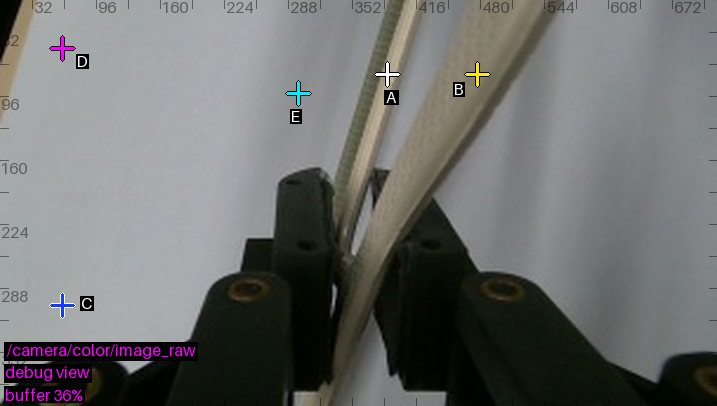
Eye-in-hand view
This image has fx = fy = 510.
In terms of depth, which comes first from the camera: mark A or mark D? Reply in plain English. Of mark A and mark D, nearest the camera position is mark A.
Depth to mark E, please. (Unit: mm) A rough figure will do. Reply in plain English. The scene depth at mark E is 221 mm.
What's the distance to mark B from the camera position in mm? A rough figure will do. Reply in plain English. Relative to the camera, mark B sits at a depth of 65 mm.
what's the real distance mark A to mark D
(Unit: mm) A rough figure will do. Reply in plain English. The distance from mark A to mark D is 337 mm.
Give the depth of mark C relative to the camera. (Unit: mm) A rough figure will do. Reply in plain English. The z-distance from the camera to mark C is 263 mm.
